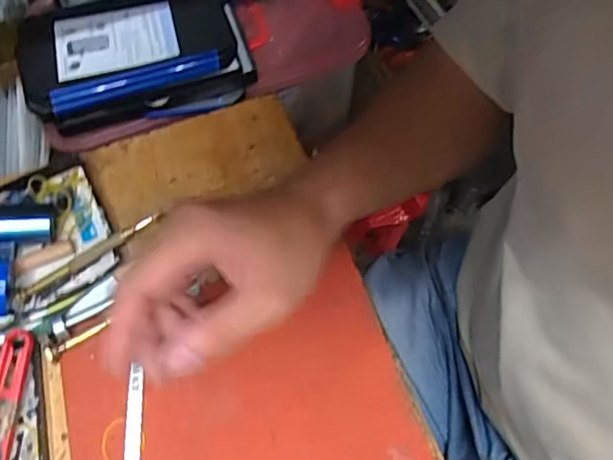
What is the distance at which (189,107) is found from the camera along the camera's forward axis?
1.598ft

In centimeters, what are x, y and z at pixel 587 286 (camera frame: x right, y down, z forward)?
(15.3, 3.1, 33.8)

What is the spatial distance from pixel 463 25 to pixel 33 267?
332 mm

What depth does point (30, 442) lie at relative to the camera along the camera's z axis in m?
0.345

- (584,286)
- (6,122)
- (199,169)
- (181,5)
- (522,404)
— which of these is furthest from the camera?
(6,122)

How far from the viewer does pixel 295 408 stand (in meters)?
0.349

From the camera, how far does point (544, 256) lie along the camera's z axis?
36.1cm

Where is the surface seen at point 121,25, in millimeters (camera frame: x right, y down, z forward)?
(-159, -174, 467)

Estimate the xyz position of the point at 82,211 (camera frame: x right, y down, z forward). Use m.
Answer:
(-0.168, -0.014, 0.413)

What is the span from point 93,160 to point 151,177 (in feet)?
0.167

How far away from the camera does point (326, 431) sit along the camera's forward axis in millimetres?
346

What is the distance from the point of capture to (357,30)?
0.518 meters

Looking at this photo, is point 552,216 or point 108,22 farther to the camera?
point 108,22

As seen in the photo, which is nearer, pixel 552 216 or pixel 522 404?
pixel 552 216

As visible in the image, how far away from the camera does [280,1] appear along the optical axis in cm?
54.9

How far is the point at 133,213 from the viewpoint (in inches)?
16.31

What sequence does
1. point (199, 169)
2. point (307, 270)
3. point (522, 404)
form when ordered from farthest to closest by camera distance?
point (199, 169), point (522, 404), point (307, 270)

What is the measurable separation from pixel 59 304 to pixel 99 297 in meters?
0.031

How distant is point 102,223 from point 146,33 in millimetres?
173

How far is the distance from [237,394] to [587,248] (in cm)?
21.2

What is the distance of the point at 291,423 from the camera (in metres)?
0.346

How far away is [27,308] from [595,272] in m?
0.351
